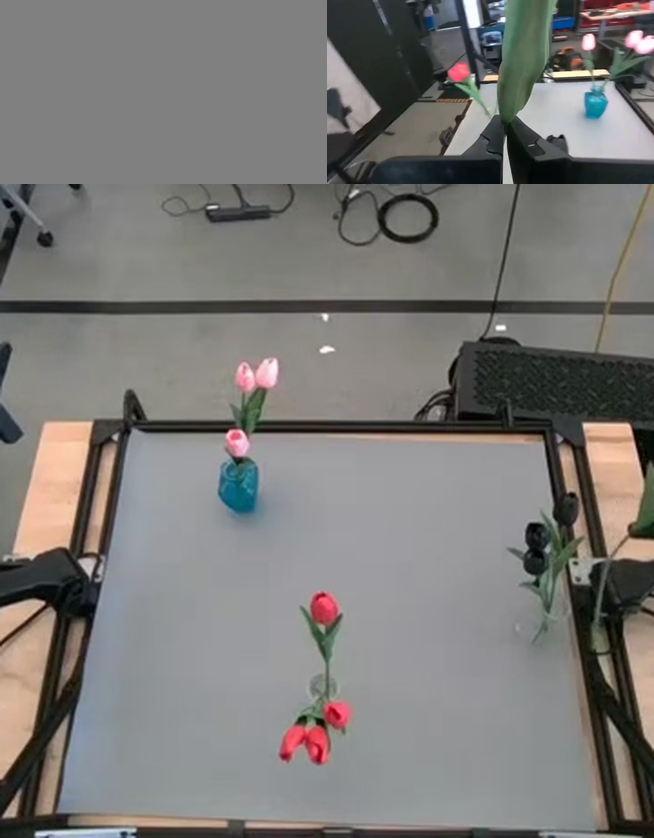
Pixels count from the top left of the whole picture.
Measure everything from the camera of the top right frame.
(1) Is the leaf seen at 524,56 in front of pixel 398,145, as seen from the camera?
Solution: yes
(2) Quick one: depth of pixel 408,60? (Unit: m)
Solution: 2.612 metres
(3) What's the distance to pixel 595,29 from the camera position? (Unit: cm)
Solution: 352.8 centimetres
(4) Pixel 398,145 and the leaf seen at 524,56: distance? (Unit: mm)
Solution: 2224 millimetres
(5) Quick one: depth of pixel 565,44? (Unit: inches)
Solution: 140.1 inches
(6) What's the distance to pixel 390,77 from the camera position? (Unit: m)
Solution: 2.313 metres
